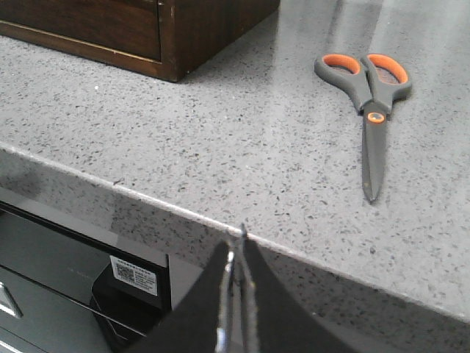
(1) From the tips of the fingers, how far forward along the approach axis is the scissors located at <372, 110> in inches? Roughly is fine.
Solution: 7
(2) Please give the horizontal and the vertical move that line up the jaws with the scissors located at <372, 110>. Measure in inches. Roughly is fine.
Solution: 4 to the right / 1 up
